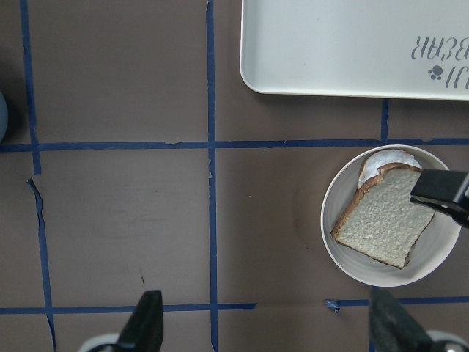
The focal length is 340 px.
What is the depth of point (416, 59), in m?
0.46
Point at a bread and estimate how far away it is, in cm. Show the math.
Position in the image: (382, 225)
Edge pixels: (365, 254), (414, 166)
Size in the image = sqrt((414 - 365)**2 + (254 - 166)**2) = 101 px
Real size ~ 13.1 cm
Distance = focal length * real size / size in the image = 340 * 13.1 / 101 = 44.1 cm
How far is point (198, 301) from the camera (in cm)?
49.9
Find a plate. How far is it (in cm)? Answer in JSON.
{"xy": [435, 243], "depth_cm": 48.5}
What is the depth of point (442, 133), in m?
0.48
